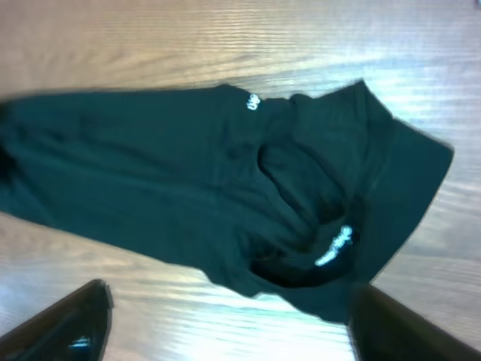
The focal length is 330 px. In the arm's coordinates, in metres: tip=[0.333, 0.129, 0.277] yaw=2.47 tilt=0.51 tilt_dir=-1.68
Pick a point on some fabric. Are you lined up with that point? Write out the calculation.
Fabric: at (270, 192)
Going straight down, the gripper lands at: (301, 211)
Error right in the picture ≈ -0.037 m
Error up in the picture ≈ 0.021 m
Picture right, in the arm's axes = (cos(yaw), sin(yaw)) = (cos(2.47), sin(2.47)) = (-0.783, 0.622)
Picture up, in the arm's axes = (-sin(yaw), cos(yaw)) = (-0.622, -0.783)
Move = error right · picture right + error up · picture up = -0.037 · (-0.783, 0.622) + 0.021 · (-0.622, -0.783) = (0.016, -0.039) m
New position = tip + move = (0.333, 0.129) + (0.016, -0.039) = (0.349, 0.090) m
Length of the move = √(0.016² + (-0.039)²) = 0.042 m
Lined up (within 0.02 m)? 0.042 ≥ 0.02, so no
